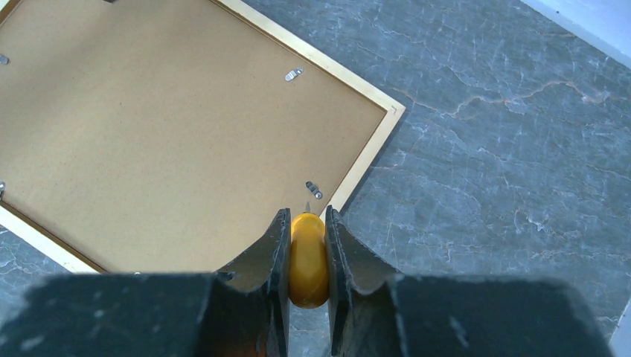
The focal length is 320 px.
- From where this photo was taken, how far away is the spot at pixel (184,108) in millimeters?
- 353 mm
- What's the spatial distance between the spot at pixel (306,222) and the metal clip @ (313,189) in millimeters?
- 228 mm
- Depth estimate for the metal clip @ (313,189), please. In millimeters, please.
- 352 mm
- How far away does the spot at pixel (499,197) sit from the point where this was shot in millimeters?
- 364 mm
